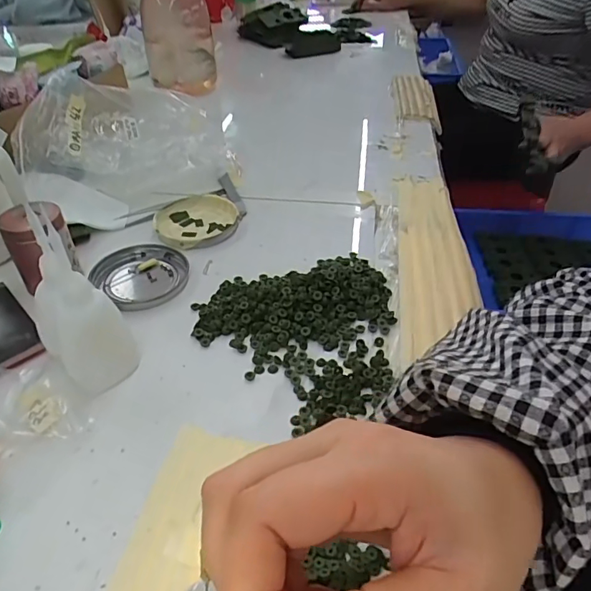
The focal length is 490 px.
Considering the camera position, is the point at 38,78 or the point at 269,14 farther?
the point at 269,14

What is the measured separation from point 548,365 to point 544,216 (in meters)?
1.033

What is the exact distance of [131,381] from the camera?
1.057 feet

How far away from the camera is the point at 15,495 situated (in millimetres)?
263

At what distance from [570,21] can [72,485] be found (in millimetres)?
1301

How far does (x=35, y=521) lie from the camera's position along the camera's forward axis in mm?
254

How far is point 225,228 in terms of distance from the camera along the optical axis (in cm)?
47.6

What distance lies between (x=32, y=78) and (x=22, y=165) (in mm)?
128

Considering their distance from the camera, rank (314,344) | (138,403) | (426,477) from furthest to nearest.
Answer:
1. (314,344)
2. (138,403)
3. (426,477)

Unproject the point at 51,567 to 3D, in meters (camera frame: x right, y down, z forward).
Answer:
(-0.119, 0.132, 0.237)

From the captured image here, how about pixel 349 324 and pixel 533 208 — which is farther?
pixel 533 208

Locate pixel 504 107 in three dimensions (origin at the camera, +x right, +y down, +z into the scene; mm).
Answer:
(513, -462, 1197)

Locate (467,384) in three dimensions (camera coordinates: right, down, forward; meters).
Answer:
(0.069, 0.036, 0.194)

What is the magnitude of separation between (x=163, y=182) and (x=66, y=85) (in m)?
0.134

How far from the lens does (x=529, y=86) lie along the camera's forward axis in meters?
1.088

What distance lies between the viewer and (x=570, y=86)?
1036mm

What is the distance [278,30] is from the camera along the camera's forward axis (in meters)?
1.027

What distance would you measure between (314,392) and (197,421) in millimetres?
76

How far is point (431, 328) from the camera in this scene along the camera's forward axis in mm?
362

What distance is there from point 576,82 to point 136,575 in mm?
1189

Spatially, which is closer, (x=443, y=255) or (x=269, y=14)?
(x=443, y=255)

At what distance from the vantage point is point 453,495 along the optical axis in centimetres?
14.3

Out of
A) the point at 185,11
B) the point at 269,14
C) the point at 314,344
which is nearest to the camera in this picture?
the point at 314,344
